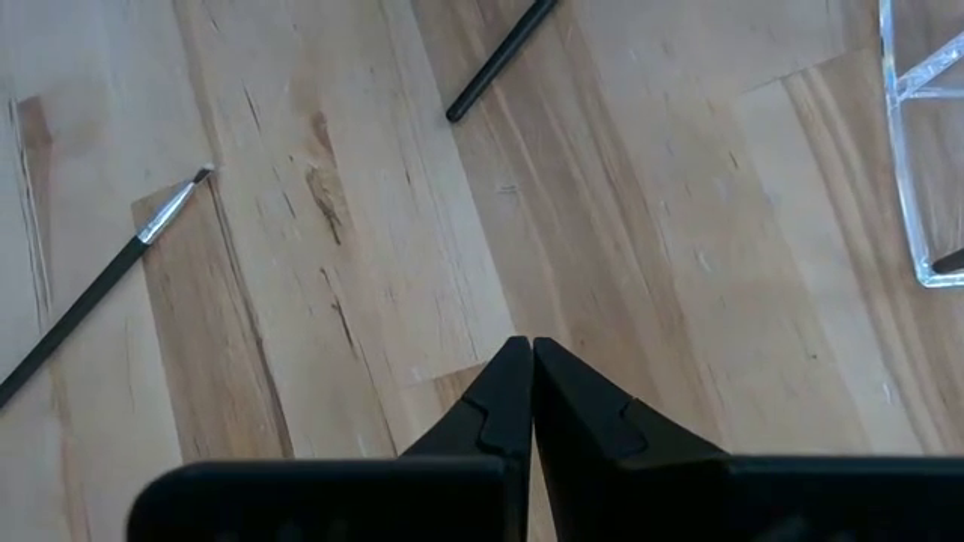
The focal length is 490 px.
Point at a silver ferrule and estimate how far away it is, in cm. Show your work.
Position in the image: (172, 208)
Edges: (142, 241), (194, 183)
Span in the image = √((194 − 142)² + (241 − 183)²) = 78 px
Real span ≈ 3.0 cm
Distance from the camera = focal length × real span / span in the image = 490 × 3.0 / 78 = 18.8 cm
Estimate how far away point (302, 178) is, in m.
0.179
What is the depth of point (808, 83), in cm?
15.1
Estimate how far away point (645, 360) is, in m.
0.151
